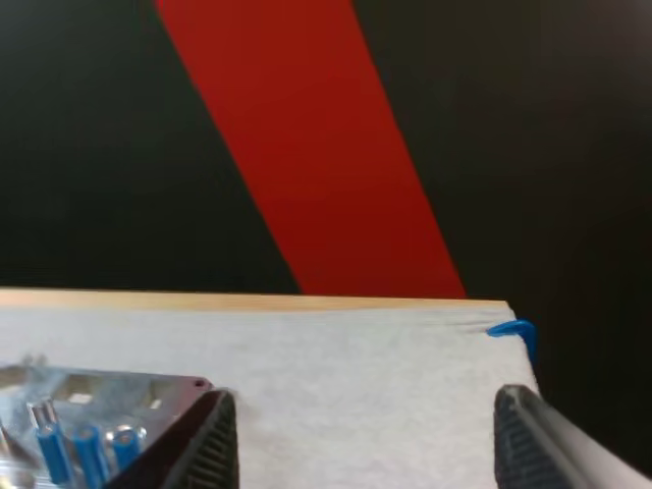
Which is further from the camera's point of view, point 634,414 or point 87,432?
point 634,414

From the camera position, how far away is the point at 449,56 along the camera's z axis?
93.6 cm

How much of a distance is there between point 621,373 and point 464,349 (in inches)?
24.33

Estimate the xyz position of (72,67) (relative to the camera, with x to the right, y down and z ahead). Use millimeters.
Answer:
(-417, -298, 1000)

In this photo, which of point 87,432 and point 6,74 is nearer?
point 87,432

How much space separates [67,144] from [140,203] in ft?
0.496

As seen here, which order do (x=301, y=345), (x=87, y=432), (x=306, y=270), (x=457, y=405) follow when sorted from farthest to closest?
(x=306, y=270), (x=301, y=345), (x=457, y=405), (x=87, y=432)

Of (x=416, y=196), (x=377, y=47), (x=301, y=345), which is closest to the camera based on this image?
(x=301, y=345)

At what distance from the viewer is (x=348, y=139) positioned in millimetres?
1014

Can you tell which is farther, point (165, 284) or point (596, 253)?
point (165, 284)

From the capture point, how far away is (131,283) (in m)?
1.187

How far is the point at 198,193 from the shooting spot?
3.568 feet

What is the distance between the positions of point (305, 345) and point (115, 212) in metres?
0.560

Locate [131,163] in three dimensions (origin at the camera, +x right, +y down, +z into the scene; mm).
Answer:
(-346, -155, 1069)

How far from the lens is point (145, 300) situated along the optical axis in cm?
82.6

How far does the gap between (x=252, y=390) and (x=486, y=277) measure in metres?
0.587

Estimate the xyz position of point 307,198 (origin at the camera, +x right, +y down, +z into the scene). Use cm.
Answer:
(-4.6, -9.7, 107.3)

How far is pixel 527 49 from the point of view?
0.920m

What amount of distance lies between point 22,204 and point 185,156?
1.060 ft

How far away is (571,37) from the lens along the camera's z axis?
90.7 centimetres

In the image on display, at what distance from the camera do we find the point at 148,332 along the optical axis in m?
0.755

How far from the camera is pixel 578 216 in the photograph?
1.038 metres

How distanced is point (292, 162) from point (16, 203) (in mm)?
510
